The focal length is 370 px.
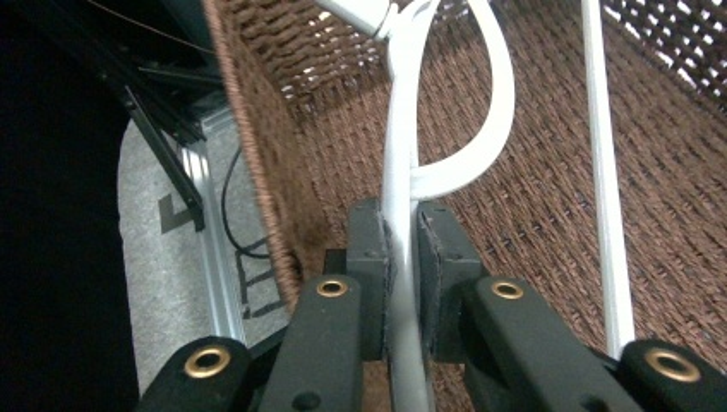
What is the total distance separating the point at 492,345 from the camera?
0.061 meters

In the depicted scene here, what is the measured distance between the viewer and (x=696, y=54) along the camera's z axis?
222mm

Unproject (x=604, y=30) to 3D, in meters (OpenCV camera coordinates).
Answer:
(0.176, -0.127, 0.268)

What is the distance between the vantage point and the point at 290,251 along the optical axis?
0.144 meters

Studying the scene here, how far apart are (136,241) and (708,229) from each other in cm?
123.1

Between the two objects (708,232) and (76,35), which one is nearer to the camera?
(708,232)

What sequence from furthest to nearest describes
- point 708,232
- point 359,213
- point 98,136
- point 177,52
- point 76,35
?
point 177,52 > point 98,136 > point 76,35 > point 708,232 > point 359,213

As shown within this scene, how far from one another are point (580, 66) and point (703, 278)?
0.154 metres

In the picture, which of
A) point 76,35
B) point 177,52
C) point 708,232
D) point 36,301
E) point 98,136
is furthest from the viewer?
point 177,52

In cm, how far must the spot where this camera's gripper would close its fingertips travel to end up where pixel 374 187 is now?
15.2

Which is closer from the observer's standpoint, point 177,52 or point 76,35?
point 76,35

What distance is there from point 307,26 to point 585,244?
22.9 centimetres

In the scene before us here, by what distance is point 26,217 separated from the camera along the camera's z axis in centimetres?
72.5

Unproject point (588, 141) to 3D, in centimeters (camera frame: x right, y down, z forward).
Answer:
(14.7, -4.1, 23.9)

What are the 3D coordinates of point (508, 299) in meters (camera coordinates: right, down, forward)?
(0.027, 0.017, 0.067)

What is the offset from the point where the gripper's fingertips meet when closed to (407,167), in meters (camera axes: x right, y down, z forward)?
(0.004, -0.019, 0.005)

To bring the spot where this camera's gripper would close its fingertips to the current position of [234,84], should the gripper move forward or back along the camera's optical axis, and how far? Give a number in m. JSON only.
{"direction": "forward", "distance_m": 0.065}

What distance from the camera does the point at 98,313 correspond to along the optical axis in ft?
2.768

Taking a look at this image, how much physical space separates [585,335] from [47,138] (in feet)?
3.400

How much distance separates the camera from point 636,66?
25.1 cm

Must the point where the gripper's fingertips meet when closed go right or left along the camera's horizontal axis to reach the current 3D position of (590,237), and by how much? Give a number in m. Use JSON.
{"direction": "right", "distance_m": 0.125}

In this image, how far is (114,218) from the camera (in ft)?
3.234

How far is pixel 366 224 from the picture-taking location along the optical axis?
0.095 meters

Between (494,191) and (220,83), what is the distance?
1096 mm

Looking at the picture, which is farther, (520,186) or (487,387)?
(520,186)

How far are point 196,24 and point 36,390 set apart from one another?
925 millimetres

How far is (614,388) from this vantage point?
0.048 m
